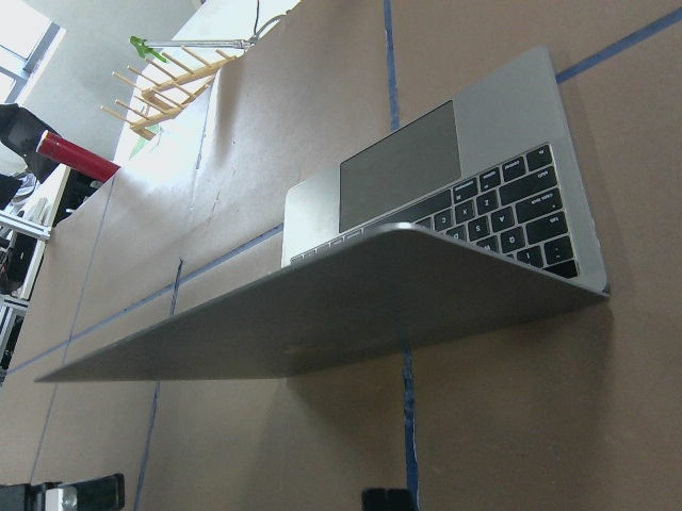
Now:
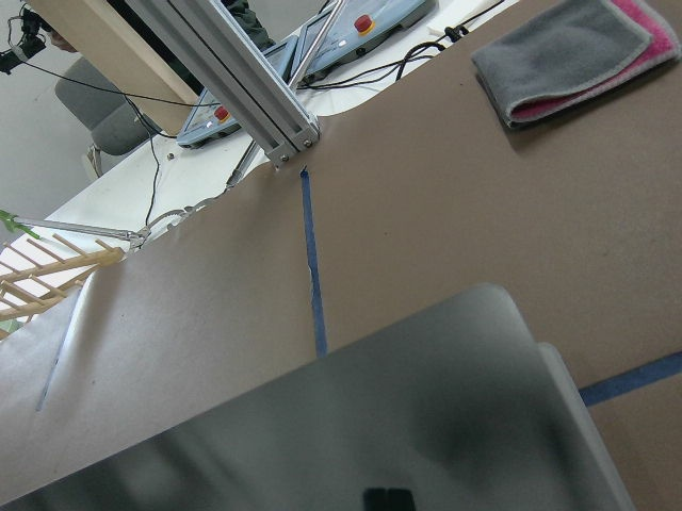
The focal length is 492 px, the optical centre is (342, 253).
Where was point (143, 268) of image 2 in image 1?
[258, 58]
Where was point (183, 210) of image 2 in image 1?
[285, 14]
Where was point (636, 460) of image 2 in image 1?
[579, 107]
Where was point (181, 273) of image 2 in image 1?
[288, 55]
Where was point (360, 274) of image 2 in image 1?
[422, 27]
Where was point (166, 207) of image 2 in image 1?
[270, 14]
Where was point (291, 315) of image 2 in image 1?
[371, 68]
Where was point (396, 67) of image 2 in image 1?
out of view
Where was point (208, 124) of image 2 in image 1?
out of view
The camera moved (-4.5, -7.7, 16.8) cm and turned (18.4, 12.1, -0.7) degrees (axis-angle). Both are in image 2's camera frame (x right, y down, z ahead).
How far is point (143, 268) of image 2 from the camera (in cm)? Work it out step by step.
In image 1: (258, 58)
Lens distortion: small
Without the rotation = (258, 58) rotated by (-18.4, -12.1, 0.7) degrees = (156, 218)
Disparity in y = 218 - 268 = -50 px
Pixels from centre = 218 - 253 = -35 px
Depth = (focal length * move down - pixels from centre * move ahead) / disparity = (492 * (-7.7) - (-35) * 16.8) / (-50) = (-3788.4 - (-588)) / (-50) = -3200.4 / (-50) = 64.0 cm
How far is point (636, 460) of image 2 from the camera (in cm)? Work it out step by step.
In image 1: (579, 107)
Lens distortion: small
Without the rotation = (579, 107) rotated by (-18.4, -12.1, 0.7) degrees = (455, 276)
Disparity in y = 276 - 460 = -184 px
Pixels from centre = 276 - 253 = 23 px
Depth = (focal length * move down - pixels from centre * move ahead) / disparity = (492 * (-7.7) - 23 * 16.8) / (-184) = (-3788.4 - 386.4) / (-184) = -4174.8 / (-184) = 22.7 cm
